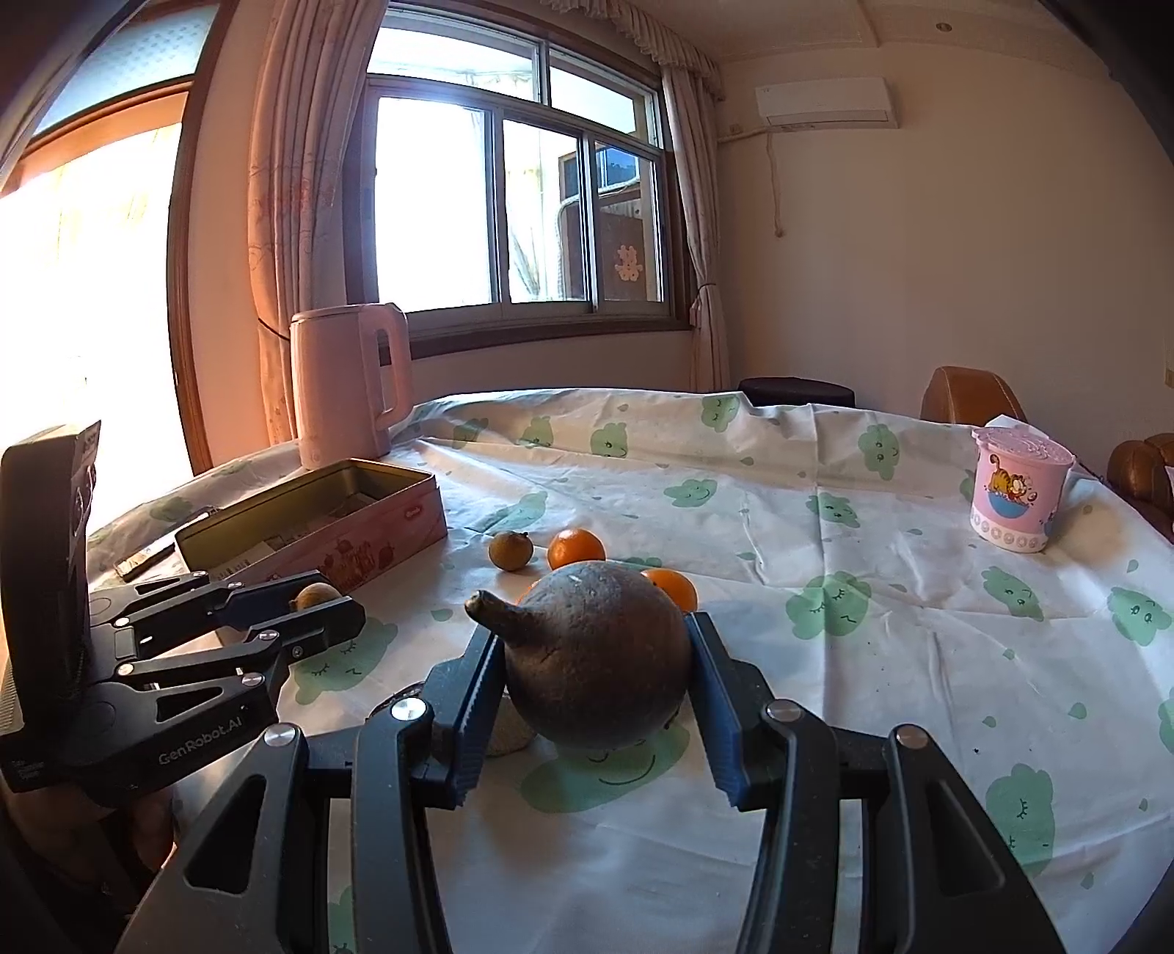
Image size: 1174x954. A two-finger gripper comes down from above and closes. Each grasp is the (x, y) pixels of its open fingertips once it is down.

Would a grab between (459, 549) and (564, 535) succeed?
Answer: No

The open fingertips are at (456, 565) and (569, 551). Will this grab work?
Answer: Yes

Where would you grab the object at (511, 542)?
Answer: [[489, 581], [534, 536]]

